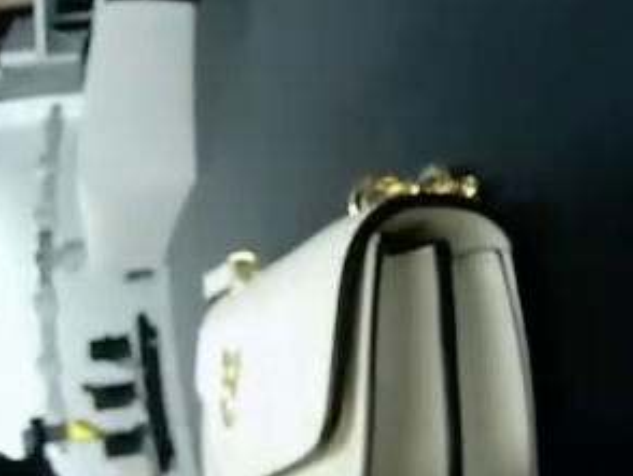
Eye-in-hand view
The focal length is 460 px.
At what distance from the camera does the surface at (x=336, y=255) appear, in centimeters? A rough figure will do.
11
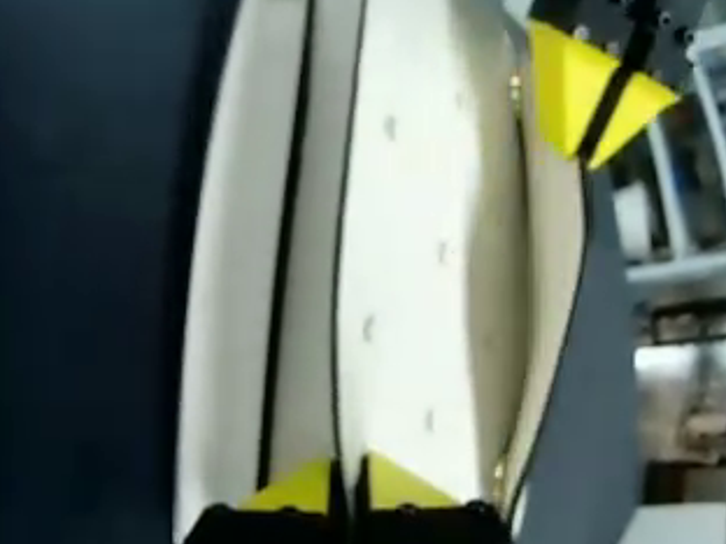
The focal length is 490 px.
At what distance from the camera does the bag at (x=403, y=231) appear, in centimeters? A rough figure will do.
13
